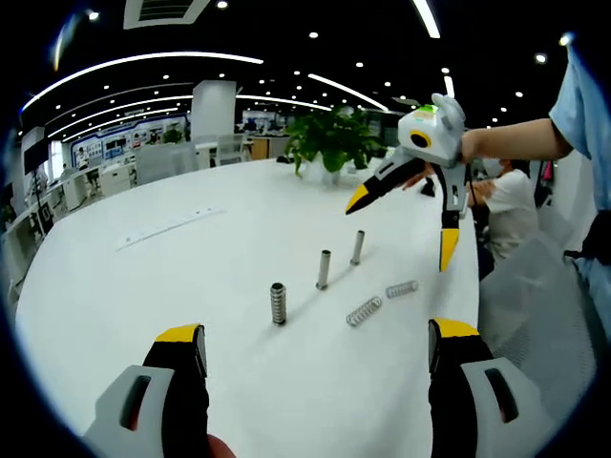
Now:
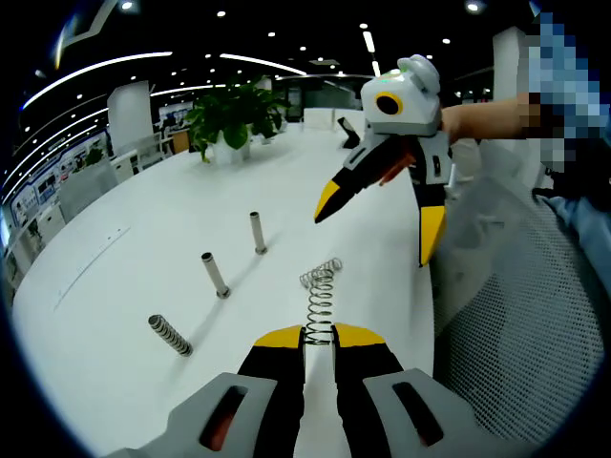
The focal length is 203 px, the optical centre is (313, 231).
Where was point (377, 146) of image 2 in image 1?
moved
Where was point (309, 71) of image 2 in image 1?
[391, 107]
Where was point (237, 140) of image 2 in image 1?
[333, 165]
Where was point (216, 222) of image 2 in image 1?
[313, 231]
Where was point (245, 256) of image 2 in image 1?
[343, 263]
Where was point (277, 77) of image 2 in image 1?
[360, 108]
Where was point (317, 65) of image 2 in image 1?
[399, 103]
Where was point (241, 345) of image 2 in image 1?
[333, 327]
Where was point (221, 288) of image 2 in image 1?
[322, 281]
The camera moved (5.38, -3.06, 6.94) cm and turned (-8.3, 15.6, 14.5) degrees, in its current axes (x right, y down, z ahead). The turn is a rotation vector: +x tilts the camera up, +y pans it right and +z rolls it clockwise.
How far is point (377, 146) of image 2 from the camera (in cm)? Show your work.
Same point in image 1: it moved, so can't triangulate
Depth ≈ 20.7 cm
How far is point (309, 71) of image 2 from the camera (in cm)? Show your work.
Same point in image 1: (391, 107)
Lens distortion: too large to triangulate
Depth ≈ 468.1 cm
